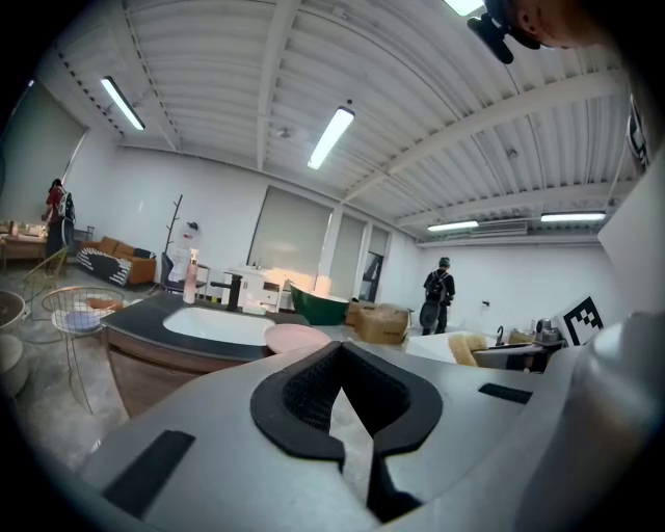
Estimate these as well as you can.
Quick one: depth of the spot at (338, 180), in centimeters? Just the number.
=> 299.2
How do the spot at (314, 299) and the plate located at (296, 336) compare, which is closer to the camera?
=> plate located at (296, 336)
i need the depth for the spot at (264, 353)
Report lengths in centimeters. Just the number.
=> 42.7
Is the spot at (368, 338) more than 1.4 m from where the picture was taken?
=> yes
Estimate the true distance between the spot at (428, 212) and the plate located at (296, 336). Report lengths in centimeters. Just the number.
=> 380.7
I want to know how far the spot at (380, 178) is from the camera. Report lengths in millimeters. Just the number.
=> 2357
